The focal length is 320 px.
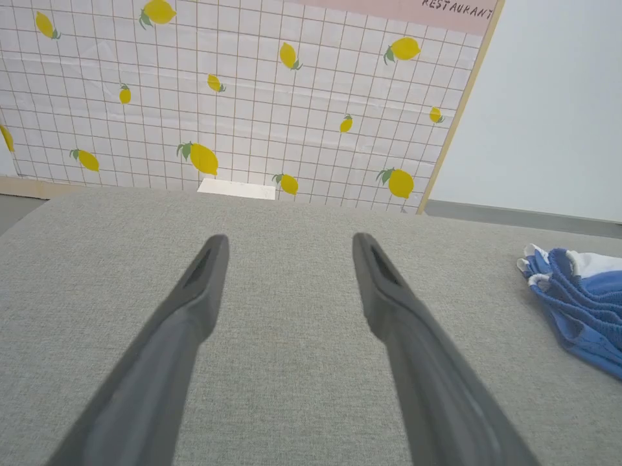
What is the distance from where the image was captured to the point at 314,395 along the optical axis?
0.716ft

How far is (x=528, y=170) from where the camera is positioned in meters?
1.196

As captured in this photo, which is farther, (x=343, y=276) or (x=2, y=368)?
(x=343, y=276)

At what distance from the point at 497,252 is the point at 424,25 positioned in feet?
2.037

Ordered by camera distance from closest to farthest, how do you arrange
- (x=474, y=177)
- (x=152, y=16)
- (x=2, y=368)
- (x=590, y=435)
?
(x=2, y=368) < (x=590, y=435) < (x=152, y=16) < (x=474, y=177)

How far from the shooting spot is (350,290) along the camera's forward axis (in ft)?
1.007

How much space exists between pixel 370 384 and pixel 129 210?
1.084 feet

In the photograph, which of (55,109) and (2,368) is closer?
(2,368)

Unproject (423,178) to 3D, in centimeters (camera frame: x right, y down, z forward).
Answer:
(33.0, -16.4, 98.2)

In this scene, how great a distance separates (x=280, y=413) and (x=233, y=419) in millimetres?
30

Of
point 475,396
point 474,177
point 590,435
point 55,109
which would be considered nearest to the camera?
point 475,396

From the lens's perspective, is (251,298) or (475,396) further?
(251,298)

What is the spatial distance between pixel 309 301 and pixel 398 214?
0.793 ft

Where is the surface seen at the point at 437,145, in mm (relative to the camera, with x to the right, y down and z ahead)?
(350, -248, 927)

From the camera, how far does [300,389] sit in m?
0.220

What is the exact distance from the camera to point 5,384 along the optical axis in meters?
0.184

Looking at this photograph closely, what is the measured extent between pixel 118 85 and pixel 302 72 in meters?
0.479

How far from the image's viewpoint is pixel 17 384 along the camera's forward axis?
7.29 inches

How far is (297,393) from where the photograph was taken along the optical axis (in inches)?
8.56

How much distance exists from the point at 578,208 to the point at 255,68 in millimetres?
1322

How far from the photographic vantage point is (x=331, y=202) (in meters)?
0.993

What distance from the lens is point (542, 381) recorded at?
262 millimetres

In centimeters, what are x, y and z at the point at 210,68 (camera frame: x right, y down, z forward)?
(-25.2, -41.5, 76.3)
